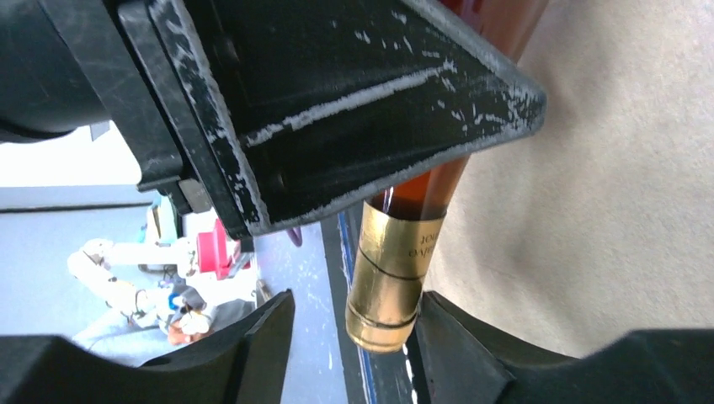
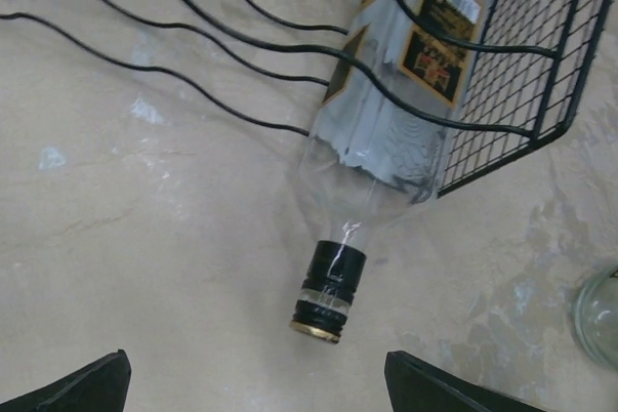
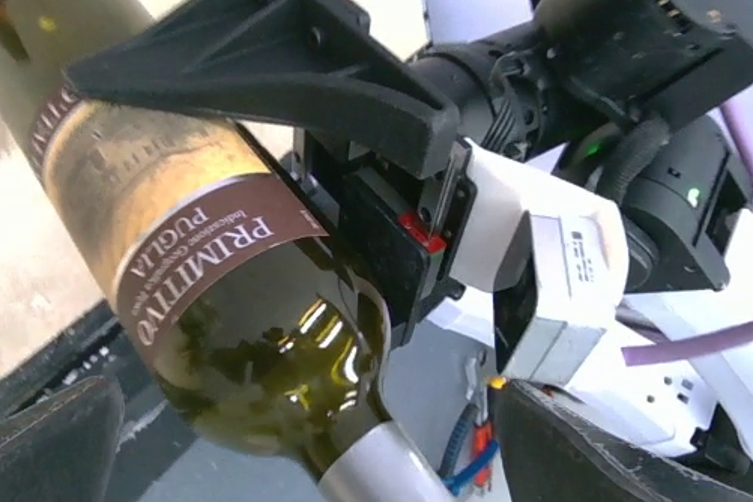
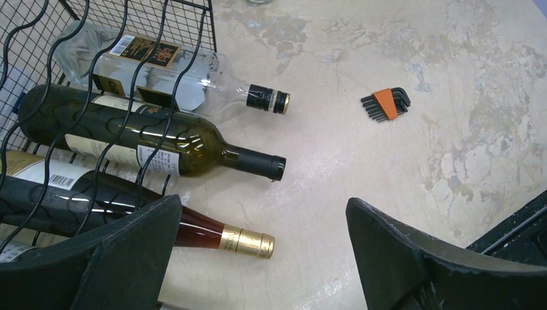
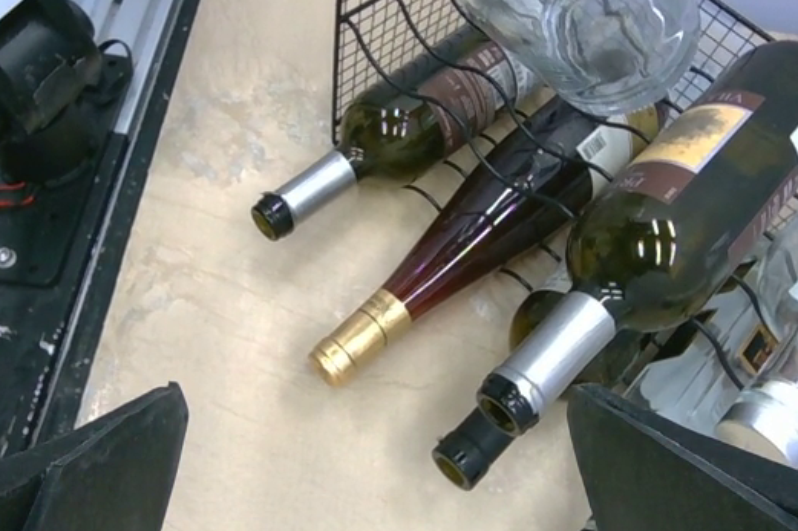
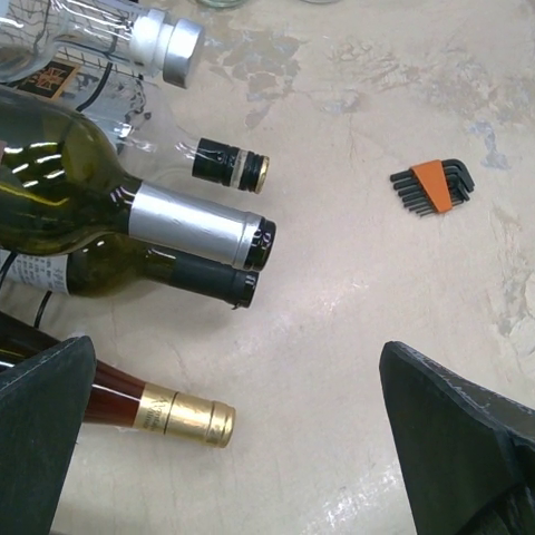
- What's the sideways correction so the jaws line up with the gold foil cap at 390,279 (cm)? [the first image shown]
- Right: 1.1 centimeters.
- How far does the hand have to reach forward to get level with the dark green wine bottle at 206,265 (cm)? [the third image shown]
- 4.1 centimeters.
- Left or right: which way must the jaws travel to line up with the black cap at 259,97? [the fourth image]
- Left.
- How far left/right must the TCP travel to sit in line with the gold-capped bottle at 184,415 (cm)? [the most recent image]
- Left: 4.1 centimeters.
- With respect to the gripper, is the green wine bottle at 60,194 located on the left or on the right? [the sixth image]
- Left.
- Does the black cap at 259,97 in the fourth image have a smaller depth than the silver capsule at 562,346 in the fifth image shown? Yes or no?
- No.
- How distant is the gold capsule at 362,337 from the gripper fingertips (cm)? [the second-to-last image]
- 25.4 centimeters.
